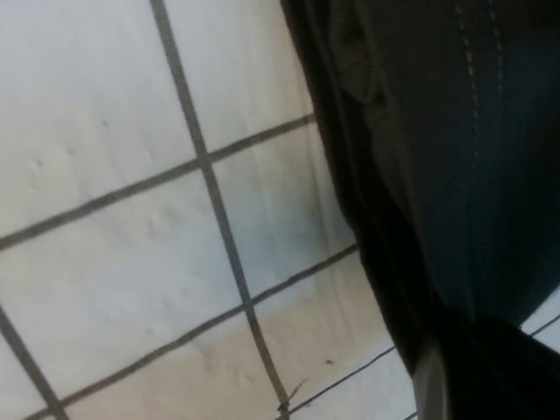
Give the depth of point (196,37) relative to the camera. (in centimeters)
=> About 9.9 centimeters.
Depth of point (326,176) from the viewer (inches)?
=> About 5.0 inches.
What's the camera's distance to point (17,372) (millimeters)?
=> About 104 millimeters.
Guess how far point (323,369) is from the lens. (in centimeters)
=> About 15.0 centimeters.
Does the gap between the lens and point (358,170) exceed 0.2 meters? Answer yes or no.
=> No.
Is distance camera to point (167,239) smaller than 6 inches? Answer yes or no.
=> Yes.
